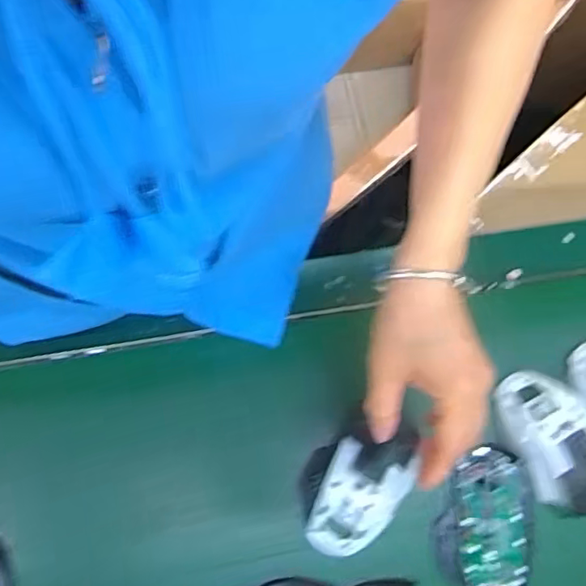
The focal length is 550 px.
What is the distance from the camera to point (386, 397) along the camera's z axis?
13.13 inches

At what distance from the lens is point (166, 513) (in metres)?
0.467

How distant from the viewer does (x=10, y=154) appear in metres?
0.174

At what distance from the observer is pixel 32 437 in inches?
18.23

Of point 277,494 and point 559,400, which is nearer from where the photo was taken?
point 559,400

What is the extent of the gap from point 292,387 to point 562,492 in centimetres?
22.8

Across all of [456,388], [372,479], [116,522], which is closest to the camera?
[456,388]

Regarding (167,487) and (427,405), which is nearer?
(427,405)

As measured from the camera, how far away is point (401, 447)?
16.35 inches

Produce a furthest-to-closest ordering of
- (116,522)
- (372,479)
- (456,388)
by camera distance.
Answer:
(116,522)
(372,479)
(456,388)

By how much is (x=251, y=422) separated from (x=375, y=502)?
13.9 cm

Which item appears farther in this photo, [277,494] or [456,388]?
[277,494]

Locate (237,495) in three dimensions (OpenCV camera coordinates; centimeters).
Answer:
(-4.8, 17.7, 47.9)

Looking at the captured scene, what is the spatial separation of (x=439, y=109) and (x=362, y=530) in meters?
0.298

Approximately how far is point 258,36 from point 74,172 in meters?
0.078

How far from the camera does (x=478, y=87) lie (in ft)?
1.032

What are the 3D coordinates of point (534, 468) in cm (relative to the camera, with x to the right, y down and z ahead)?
(18.7, 13.5, 42.3)

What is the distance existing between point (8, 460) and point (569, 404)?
0.450m

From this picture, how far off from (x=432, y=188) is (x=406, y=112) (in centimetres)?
36.7

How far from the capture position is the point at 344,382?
47.4 centimetres

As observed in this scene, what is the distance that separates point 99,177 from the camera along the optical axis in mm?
197

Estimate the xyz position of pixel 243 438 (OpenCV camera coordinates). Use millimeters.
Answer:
(-45, 131, 493)

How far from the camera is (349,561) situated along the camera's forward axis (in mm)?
441
